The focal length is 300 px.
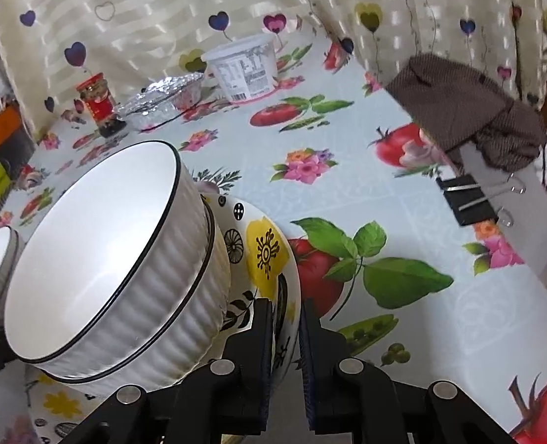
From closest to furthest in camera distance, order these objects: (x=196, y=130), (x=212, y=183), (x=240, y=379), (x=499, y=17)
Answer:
(x=240, y=379)
(x=212, y=183)
(x=196, y=130)
(x=499, y=17)

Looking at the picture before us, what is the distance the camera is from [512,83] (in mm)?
554

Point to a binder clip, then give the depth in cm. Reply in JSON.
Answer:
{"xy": [471, 200], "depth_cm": 18.4}

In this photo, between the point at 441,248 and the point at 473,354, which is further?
the point at 441,248

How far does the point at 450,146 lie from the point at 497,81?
363 millimetres

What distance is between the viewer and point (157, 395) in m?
0.067

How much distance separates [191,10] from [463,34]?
669 mm

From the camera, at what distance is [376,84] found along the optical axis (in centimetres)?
32.1

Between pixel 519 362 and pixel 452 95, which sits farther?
pixel 452 95

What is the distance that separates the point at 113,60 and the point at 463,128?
780mm

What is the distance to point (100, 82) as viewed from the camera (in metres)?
0.498

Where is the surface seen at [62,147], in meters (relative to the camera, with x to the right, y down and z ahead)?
(-0.548, -0.196, 0.633)

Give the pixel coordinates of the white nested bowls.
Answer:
(121, 264)

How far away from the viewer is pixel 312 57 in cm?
48.0

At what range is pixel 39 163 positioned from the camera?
0.573m

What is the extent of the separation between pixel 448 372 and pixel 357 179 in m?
0.162

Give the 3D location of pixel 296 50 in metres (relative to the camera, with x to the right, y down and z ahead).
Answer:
(0.044, -0.350, 0.548)

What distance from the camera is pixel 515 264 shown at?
0.134m

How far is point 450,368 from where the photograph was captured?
0.376 feet
